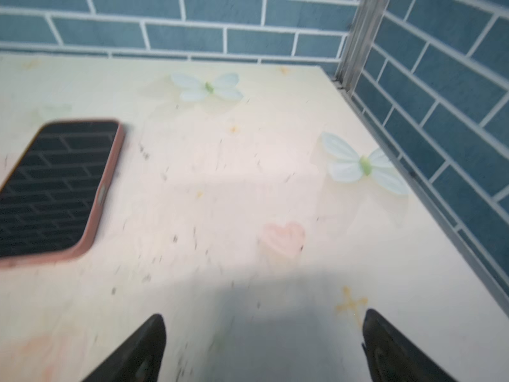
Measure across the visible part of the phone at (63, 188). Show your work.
Real span ~ 14.8 cm
Opposite edges: (13, 265), (109, 120)
Span in pixels = sqrt((109 - 13)**2 + (265 - 120)**2) = 174 px
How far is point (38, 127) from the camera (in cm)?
23.2
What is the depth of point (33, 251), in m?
0.15
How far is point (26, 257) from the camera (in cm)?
14.3
